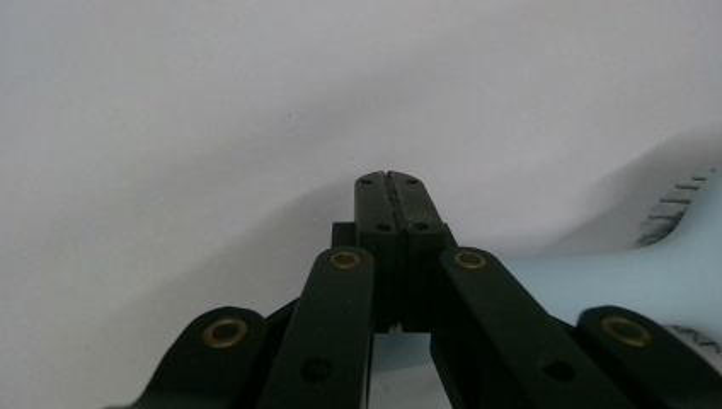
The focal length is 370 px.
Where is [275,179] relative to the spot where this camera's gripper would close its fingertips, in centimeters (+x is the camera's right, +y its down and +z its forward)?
(-4.0, -1.1, 1.7)

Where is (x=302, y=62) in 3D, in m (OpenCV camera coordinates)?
(-0.022, -0.054, 0.139)

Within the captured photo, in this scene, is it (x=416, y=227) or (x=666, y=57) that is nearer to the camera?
(x=416, y=227)

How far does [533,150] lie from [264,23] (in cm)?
11.3

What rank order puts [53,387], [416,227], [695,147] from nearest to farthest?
[416,227] → [53,387] → [695,147]

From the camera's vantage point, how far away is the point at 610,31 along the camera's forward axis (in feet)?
0.48

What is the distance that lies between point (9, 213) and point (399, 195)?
130 millimetres

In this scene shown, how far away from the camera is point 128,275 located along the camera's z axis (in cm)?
11.9

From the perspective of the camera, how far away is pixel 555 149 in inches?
5.31

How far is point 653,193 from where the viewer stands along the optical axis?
13.2 centimetres

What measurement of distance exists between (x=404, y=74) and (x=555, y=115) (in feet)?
0.19

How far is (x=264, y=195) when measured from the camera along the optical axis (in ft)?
0.42

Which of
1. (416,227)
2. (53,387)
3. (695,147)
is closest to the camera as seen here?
(416,227)

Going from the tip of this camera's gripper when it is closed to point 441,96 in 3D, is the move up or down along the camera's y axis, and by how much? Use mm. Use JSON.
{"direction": "up", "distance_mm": 42}

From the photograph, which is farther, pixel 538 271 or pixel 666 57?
pixel 666 57

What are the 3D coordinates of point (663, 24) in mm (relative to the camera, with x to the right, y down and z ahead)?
(122, -73, 148)

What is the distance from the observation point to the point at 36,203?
12.3cm

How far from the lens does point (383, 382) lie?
4.60 inches

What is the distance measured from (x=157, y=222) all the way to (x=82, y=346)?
0.142 feet

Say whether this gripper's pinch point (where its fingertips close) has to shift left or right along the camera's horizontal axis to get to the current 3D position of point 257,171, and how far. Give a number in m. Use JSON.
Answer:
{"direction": "left", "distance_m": 0.046}

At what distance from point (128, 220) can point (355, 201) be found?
0.08m

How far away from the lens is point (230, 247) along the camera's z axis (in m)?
0.12

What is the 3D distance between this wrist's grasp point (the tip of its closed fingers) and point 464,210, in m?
0.03

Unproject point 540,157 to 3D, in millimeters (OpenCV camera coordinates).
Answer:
(65, -17, 134)

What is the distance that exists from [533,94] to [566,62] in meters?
0.02

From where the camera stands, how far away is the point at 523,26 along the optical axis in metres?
0.15
